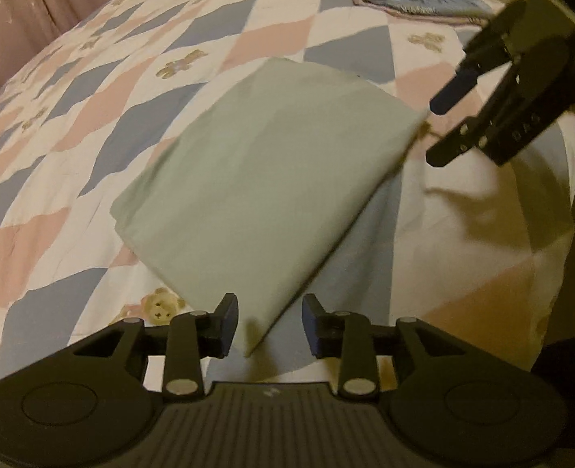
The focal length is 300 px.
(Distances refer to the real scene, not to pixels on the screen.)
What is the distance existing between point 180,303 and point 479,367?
19.2cm

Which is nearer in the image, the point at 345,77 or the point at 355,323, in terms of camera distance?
the point at 355,323

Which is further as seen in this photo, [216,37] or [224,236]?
[216,37]

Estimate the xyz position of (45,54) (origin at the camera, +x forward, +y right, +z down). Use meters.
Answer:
(0.691, -0.871, -0.664)

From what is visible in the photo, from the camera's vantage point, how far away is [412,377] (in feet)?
0.207

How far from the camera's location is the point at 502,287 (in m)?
0.184

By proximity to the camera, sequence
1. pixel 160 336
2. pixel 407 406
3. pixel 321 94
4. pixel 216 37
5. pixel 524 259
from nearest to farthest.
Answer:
1. pixel 407 406
2. pixel 160 336
3. pixel 524 259
4. pixel 321 94
5. pixel 216 37

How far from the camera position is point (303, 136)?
10.12 inches

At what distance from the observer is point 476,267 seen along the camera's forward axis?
0.637 feet

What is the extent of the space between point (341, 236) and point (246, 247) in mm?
69

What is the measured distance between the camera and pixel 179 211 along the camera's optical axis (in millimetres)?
239

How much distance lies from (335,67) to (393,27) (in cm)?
15.6

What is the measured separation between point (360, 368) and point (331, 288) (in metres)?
0.128

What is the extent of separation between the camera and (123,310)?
0.680 feet

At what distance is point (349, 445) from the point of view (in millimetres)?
45

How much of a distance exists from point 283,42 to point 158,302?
372 millimetres

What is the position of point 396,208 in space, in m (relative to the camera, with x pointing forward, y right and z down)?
(0.222, 0.083, -0.020)

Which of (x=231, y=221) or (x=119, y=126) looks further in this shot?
(x=119, y=126)

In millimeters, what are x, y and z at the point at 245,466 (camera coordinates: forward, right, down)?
(40, -7, 39)

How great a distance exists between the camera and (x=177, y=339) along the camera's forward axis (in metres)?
0.084

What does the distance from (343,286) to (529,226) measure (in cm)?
17.8

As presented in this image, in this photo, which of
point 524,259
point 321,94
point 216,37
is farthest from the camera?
point 216,37

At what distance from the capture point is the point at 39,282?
0.771ft
